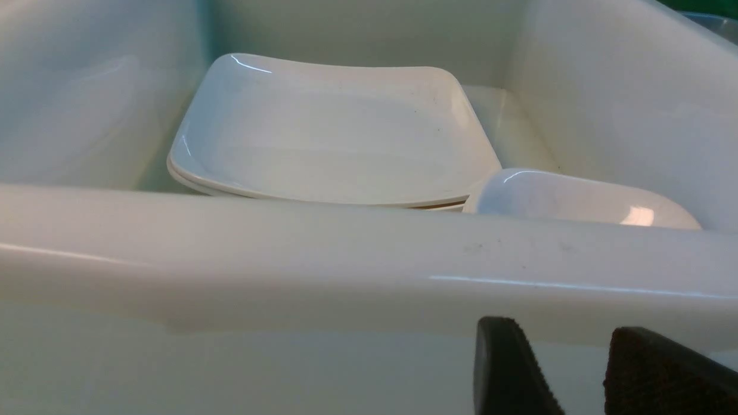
Input: From this vantage point, how far off is the spot at pixel (641, 115), in millimetres? Roughly is fine.
Output: 350
Input: how far away is the spot at pixel (264, 43) from the camera in this shot
Measure in millimetres. Roughly is fine.
Output: 540
Input: Work out how far the spot at pixel (264, 43) is from the spot at pixel (335, 146). Measure in millimetres. Roughly is fine.
Output: 189
